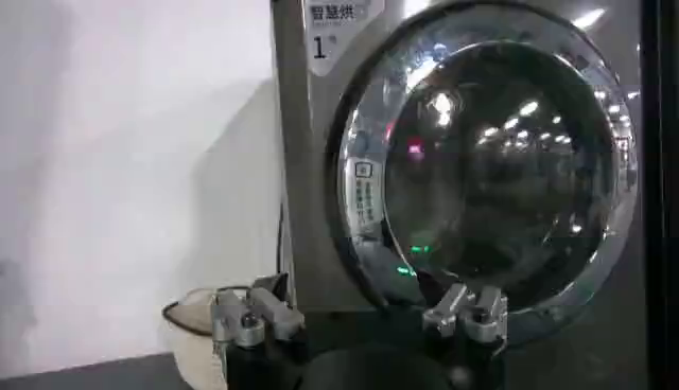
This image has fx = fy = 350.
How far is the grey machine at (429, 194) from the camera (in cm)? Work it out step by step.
True size ≈ 60.5 cm
Opposite edges: (287, 197), (640, 191)
Apparent size = √((640 − 287)² + (197 − 191)²) = 353 px
Distance = focal length × true size ÷ apparent size = 350 × 60.5 ÷ 353 = 60.0 cm
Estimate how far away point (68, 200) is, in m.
1.31
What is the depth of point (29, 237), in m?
1.30
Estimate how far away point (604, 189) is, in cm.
59.7
